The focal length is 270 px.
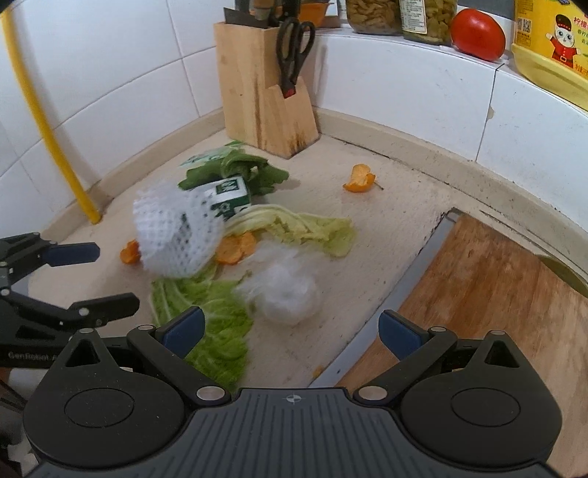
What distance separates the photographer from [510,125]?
0.204 metres

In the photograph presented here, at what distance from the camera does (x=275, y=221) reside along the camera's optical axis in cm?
27.4

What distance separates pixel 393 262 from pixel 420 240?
4.2 cm

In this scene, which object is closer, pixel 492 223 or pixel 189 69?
pixel 492 223

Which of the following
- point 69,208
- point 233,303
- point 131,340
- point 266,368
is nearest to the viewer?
point 131,340

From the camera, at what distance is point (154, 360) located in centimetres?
6.6

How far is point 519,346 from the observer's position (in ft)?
0.466

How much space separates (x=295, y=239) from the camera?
0.891 ft

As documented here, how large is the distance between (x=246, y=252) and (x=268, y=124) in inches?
7.85

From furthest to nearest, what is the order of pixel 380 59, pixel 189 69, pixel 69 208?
pixel 189 69 → pixel 69 208 → pixel 380 59

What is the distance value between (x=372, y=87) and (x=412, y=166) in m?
0.121

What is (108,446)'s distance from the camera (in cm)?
3.3

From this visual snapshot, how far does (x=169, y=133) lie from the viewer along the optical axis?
42.9cm

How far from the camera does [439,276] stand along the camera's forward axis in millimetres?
196

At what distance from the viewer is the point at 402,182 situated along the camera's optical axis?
1.035 ft

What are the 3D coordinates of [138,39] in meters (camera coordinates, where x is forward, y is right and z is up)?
(0.291, -0.248, 0.334)

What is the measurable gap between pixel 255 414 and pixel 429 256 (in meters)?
0.226

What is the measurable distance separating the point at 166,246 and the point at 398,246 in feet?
0.723

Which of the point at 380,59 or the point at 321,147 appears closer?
the point at 380,59

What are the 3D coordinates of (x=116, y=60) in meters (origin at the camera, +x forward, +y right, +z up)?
(0.288, -0.278, 0.295)

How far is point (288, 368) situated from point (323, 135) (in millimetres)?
355

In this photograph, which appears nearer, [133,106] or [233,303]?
[233,303]

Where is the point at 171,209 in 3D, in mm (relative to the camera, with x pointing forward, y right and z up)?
(241, -115, 36)
